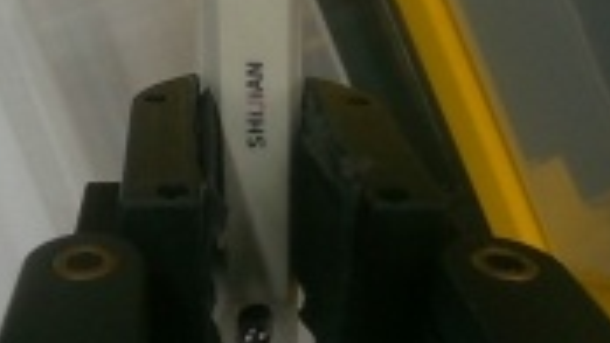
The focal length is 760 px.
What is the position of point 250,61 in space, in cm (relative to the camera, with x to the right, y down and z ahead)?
(-0.7, -1.3, 8.9)

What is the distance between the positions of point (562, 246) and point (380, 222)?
4.75 inches

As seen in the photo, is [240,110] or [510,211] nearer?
[240,110]

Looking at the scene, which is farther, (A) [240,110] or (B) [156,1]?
(B) [156,1]

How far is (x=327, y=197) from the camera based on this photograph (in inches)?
3.36

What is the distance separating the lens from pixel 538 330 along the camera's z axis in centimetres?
6.9

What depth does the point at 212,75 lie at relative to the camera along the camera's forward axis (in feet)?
0.30

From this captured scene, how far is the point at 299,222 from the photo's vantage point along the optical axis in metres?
0.09

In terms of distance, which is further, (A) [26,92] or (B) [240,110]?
(A) [26,92]

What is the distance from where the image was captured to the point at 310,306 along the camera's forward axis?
0.299 ft

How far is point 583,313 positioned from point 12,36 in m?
0.13

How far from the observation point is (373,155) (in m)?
0.09

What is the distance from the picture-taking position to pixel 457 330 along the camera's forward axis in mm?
73

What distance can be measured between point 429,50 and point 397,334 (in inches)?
4.64

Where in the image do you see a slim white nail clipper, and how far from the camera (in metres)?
(257, 85), 0.090 metres

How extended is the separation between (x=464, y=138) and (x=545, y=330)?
4.98 inches

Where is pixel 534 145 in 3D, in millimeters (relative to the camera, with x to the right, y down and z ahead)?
(50, -6, 181)

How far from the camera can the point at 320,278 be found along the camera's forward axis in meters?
0.09
